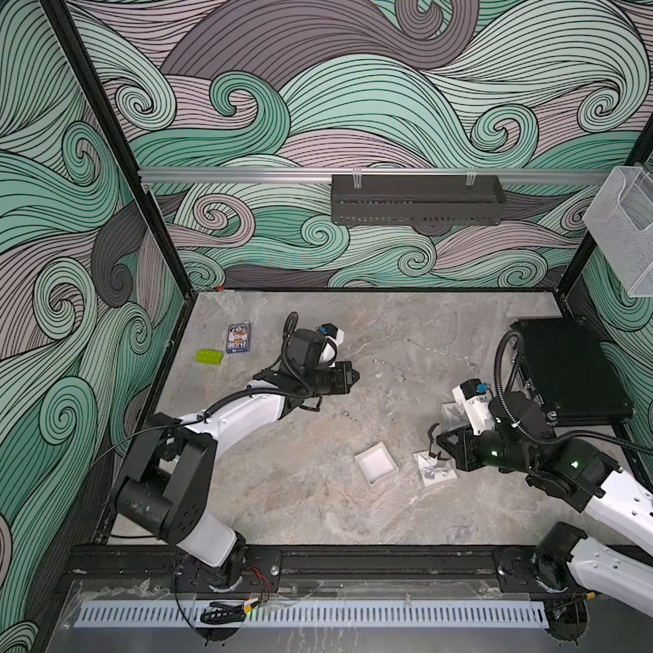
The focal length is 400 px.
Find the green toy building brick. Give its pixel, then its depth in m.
(203, 357), 1.054 m
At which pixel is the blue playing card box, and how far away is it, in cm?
(238, 333), 110.5 cm
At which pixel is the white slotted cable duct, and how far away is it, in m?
(173, 614), 0.710 m
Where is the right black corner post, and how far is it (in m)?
(574, 266), 1.188 m
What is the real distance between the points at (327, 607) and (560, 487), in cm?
48.0
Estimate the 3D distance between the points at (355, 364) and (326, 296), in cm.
26.7
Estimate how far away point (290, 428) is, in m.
0.94
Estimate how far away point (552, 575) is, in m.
0.65
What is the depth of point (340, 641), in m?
0.68
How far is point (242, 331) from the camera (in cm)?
111.1
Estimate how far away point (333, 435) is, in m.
0.93
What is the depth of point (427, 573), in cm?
75.5
